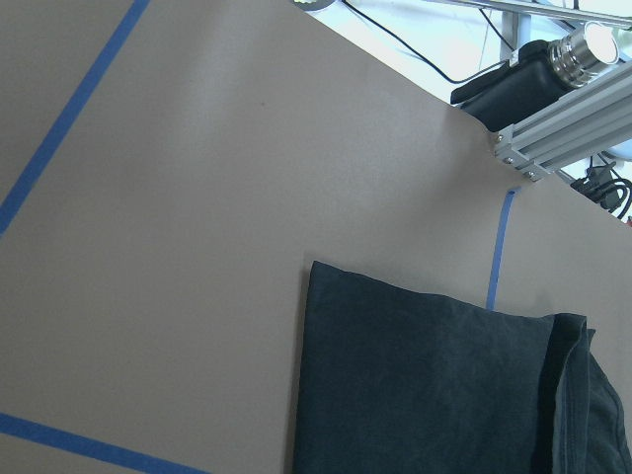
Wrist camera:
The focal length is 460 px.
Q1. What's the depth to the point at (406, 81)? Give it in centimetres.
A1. 47.5 centimetres.

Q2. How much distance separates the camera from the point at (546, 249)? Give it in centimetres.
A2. 50.9 centimetres.

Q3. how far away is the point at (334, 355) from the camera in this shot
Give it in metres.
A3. 0.362 metres.

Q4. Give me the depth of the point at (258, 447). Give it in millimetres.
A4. 326 millimetres.

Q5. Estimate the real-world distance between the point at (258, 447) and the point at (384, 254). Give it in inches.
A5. 7.5 inches.

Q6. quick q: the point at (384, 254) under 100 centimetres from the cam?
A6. Yes.

